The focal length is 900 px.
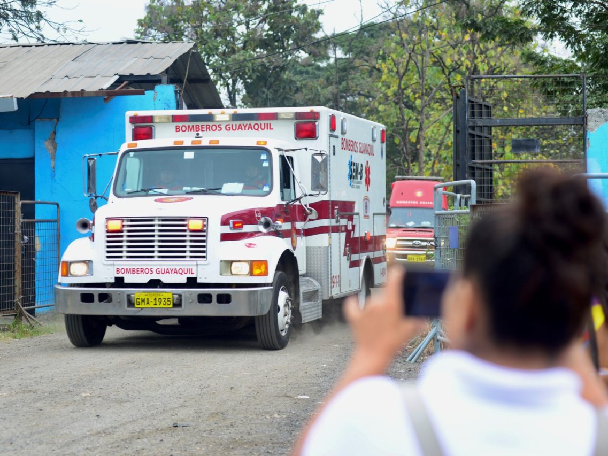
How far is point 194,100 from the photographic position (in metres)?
19.6

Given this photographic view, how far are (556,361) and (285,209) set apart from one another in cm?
936

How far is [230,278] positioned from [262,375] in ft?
5.08

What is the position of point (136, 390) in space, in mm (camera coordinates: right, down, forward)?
(-1452, 1411, 7830)

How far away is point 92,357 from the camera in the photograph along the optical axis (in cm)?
998

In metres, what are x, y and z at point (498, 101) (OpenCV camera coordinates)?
(3.55, -2.31, 16.45)

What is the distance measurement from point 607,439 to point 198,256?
8.68 meters

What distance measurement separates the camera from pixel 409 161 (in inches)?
1429

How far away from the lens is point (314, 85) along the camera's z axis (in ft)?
147

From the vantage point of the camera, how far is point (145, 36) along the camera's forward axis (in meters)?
41.4

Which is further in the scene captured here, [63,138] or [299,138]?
[63,138]

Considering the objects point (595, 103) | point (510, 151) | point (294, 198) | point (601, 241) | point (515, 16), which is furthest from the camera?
point (515, 16)

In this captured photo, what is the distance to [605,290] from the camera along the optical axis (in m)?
2.74

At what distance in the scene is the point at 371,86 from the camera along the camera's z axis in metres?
46.2

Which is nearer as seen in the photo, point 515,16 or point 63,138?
point 63,138

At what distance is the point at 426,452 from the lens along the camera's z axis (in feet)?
4.69

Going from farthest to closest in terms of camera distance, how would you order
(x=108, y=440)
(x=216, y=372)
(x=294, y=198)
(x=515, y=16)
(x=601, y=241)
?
(x=515, y=16) → (x=294, y=198) → (x=216, y=372) → (x=108, y=440) → (x=601, y=241)

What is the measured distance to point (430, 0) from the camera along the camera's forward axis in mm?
34176

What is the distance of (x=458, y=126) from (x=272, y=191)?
461 centimetres

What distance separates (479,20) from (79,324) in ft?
57.1

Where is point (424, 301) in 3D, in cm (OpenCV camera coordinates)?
(22, 13, 164)

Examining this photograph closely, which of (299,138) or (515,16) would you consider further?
(515,16)

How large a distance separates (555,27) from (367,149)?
11827 millimetres
